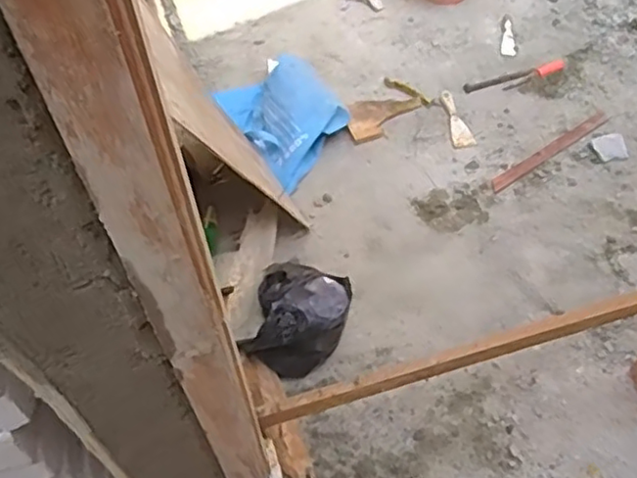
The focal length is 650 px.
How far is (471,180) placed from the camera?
1.705 meters

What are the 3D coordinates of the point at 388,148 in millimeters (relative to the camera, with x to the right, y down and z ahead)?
(195, -250, 1778)

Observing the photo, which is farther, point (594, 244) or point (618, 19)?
point (618, 19)

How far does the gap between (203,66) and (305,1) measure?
17.20 inches

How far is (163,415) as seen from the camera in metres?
0.606

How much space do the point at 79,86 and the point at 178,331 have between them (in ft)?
0.764

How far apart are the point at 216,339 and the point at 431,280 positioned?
1036 mm

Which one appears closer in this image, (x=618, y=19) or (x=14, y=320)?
(x=14, y=320)

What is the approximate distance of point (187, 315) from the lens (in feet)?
1.605

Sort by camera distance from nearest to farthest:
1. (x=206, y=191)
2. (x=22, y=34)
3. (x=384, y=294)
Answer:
(x=22, y=34)
(x=384, y=294)
(x=206, y=191)

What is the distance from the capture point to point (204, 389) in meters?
0.589

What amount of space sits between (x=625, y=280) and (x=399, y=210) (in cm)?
57.2

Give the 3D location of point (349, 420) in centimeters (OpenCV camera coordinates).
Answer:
(6.5, 37.2, 132.3)

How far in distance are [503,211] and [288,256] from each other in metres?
0.562

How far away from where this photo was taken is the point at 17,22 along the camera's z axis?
0.936 ft

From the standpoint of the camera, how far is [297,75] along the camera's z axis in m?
1.774

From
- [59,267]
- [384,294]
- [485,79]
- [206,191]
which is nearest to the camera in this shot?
[59,267]

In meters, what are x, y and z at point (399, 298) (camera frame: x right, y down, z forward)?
(0.187, 0.136, 1.471)

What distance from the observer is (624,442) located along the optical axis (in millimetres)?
1259

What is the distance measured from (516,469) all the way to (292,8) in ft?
5.237

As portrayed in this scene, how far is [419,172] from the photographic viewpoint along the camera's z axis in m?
1.735

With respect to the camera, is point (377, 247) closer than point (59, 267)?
No

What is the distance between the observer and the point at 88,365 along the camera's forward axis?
500 mm
